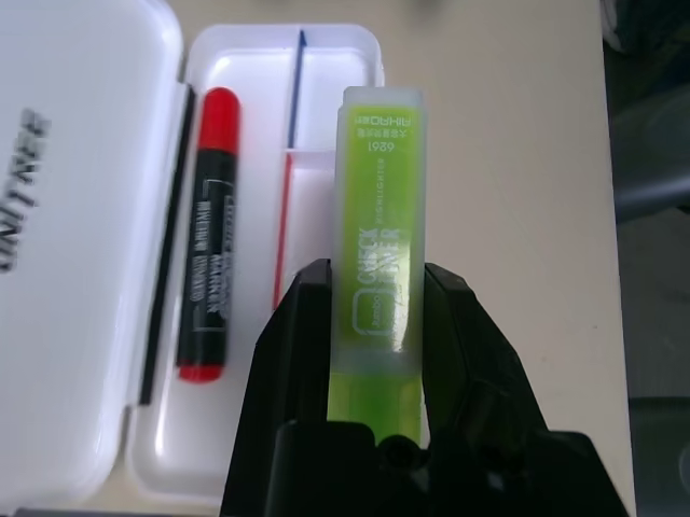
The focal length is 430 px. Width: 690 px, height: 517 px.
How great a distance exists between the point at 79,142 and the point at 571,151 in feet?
0.639

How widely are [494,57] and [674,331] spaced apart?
85.0cm

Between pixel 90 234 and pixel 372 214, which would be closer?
pixel 372 214

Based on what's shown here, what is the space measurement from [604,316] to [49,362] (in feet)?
0.655

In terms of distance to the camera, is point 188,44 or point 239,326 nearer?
point 239,326

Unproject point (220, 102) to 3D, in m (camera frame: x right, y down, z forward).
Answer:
(-0.055, -0.070, 0.186)

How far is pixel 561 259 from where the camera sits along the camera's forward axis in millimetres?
171

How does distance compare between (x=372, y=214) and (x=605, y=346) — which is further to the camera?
(x=605, y=346)

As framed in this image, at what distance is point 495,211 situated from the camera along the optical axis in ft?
0.582

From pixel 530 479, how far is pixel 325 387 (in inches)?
1.48

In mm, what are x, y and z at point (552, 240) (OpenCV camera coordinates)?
(84, -9, 172)

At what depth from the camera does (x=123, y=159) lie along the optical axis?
6.64 inches

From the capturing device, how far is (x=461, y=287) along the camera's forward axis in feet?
0.336

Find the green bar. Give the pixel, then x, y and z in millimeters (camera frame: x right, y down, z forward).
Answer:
(380, 231), at (9, -8, 107)

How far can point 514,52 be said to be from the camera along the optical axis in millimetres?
194

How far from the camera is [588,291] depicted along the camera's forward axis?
0.167m

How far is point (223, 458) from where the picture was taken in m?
0.158

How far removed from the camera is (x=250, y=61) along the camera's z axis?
0.199 metres
